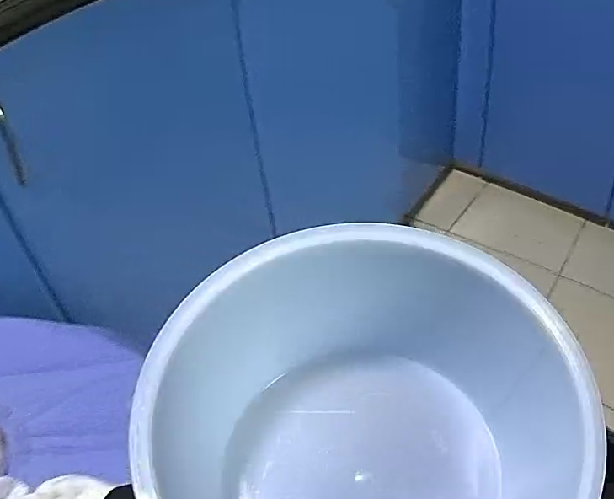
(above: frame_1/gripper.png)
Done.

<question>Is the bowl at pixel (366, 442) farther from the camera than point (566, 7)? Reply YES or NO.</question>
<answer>NO</answer>
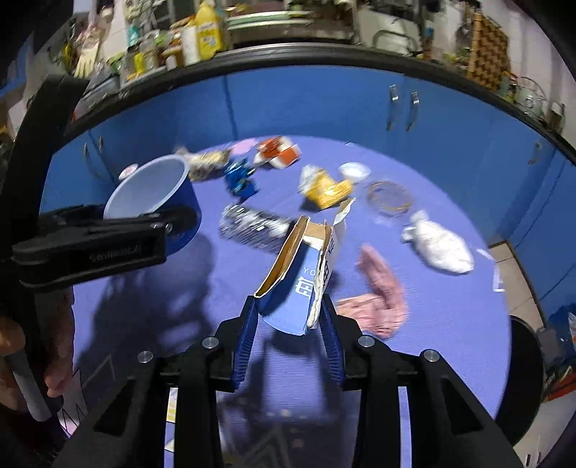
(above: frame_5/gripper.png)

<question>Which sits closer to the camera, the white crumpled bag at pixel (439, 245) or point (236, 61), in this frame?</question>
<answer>The white crumpled bag at pixel (439, 245)</answer>
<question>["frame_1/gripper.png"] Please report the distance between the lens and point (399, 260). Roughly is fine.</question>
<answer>Around 11 centimeters</answer>
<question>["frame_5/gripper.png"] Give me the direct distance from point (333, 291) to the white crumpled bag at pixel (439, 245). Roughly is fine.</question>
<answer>Around 12 centimeters</answer>
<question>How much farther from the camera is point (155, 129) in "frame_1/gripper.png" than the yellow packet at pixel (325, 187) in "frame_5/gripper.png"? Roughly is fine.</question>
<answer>35 centimeters</answer>
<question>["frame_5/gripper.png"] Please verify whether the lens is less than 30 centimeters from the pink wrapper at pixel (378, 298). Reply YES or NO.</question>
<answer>YES</answer>
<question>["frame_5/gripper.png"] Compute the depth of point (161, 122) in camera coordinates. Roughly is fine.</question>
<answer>Around 36 centimeters</answer>
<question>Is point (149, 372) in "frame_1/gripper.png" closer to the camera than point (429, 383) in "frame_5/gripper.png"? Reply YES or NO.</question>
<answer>NO</answer>
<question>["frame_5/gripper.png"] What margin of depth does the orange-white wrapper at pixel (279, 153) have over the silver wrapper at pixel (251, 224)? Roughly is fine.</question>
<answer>Around 10 centimeters</answer>
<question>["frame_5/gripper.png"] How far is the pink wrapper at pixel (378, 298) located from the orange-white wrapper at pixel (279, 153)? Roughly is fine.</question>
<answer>Around 25 centimeters</answer>
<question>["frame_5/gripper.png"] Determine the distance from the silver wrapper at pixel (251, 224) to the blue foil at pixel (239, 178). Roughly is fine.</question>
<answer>Around 8 centimeters</answer>
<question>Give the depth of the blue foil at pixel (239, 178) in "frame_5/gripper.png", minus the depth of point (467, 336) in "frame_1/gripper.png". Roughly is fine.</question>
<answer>14 centimeters</answer>
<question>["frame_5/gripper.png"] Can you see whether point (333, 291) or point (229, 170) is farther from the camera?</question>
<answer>Point (229, 170)</answer>
